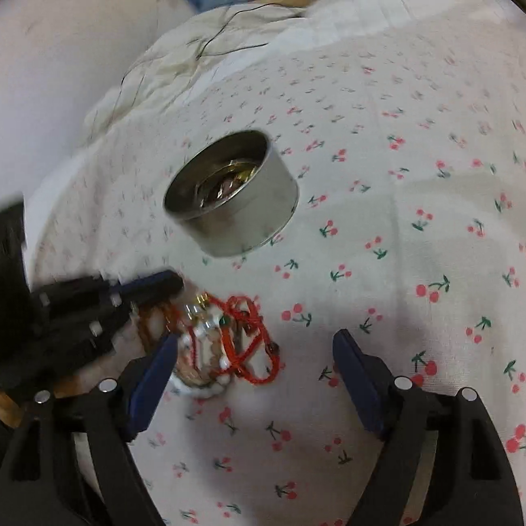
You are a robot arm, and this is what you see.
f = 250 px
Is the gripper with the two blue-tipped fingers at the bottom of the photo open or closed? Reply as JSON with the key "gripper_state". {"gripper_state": "open"}
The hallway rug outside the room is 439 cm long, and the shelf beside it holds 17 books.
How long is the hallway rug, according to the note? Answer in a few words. 439 cm long
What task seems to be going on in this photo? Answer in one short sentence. Robot grippers seem to be sorting beaded jewelry and red cord near a round metal container.
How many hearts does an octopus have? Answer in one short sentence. An octopus has three hearts.
Estimate how far from the lens the tin near x=237, y=226 is. No need to be exact. Don't use digits. One hundred sixty-three millimetres.
Give me the width of the tin near x=237, y=226, please. No need to be exact. Don't use digits. Eighty-five millimetres.
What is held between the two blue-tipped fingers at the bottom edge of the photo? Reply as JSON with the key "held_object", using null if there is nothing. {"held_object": null}
